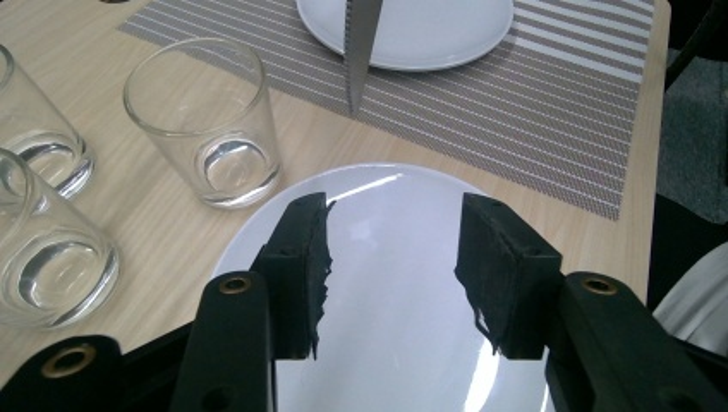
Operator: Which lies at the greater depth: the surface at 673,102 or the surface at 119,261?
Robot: the surface at 673,102
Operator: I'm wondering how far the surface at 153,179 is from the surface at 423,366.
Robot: 8.7 inches
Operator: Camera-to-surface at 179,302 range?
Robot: 8.8 inches
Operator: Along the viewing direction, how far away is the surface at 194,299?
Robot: 8.9 inches
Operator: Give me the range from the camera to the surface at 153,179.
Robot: 10.5 inches
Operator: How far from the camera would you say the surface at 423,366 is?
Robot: 8.1 inches
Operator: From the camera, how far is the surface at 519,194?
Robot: 10.5 inches
